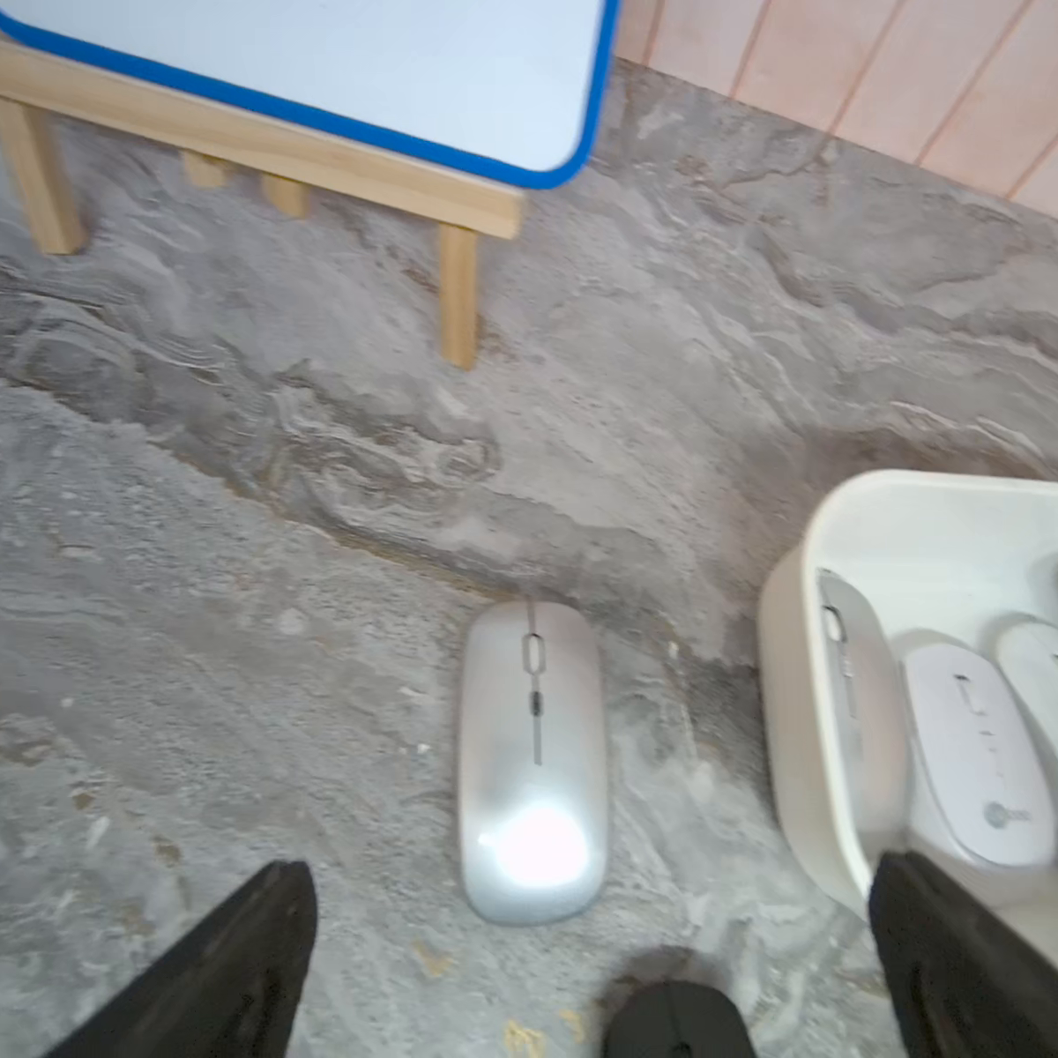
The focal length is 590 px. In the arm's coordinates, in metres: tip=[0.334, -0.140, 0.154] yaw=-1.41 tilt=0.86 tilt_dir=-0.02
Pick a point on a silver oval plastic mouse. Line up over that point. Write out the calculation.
Silver oval plastic mouse: at (531, 762)
Going straight down, the gripper lands at: (523, 828)
Error right in the image ~ 0.001 m
Error up in the image ~ 0.020 m
Image right, in the arm's axes = (cos(yaw), sin(yaw)) = (cos(-1.41), sin(-1.41)) = (0.160, -0.987)
Image up, in the arm's axes = (-sin(yaw), cos(yaw)) = (0.987, 0.160)
Move = error right * image right + error up * image up = 0.001 * (0.160, -0.987) + 0.020 * (0.987, 0.160) = (0.020, 0.002) m
New position = tip + move = (0.334, -0.140) + (0.020, 0.002) = (0.354, -0.138) m
Length of the move = sqrt(0.020**2 + 0.002**2) = 0.02010 m
Lined up already (within 0.02 m)? 0.02010 >= 0.02, so no
